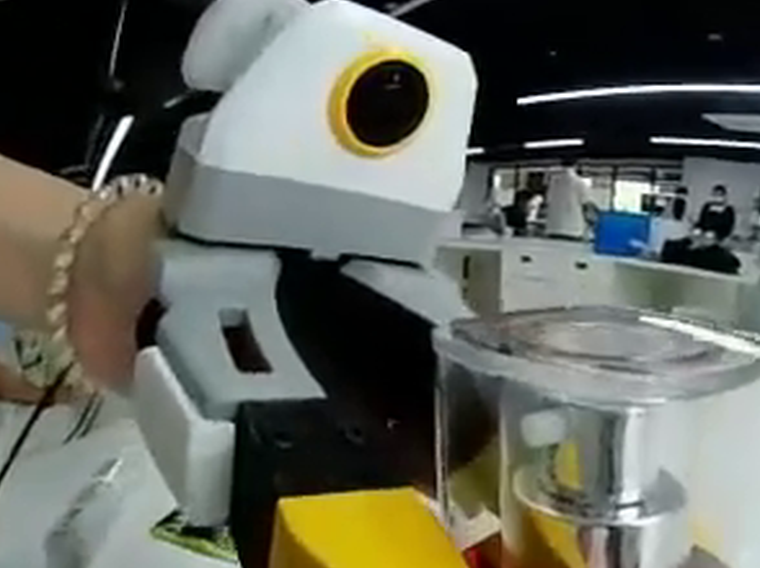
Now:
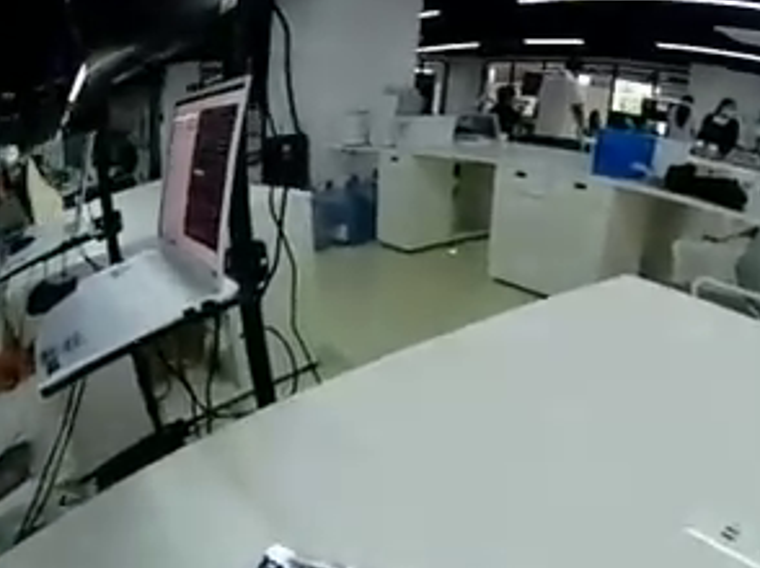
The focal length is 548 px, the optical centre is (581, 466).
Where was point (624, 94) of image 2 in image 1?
[624, 194]
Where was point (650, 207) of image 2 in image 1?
[648, 281]
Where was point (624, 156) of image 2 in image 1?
[622, 235]
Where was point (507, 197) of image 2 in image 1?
[514, 281]
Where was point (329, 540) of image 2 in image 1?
hidden
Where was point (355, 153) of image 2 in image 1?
hidden
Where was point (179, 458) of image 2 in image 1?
hidden
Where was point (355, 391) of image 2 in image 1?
hidden
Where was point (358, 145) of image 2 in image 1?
hidden
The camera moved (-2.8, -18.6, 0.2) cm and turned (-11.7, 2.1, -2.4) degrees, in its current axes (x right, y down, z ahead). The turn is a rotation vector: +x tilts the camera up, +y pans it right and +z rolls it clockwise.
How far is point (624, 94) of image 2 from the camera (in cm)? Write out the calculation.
Same point in image 1: (624, 194)
Lens distortion: too large to triangulate
Estimated depth ≈ 468.3 cm
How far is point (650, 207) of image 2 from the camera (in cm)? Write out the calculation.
Same point in image 1: (648, 281)
Lens distortion: too large to triangulate
Estimated depth ≈ 259.1 cm
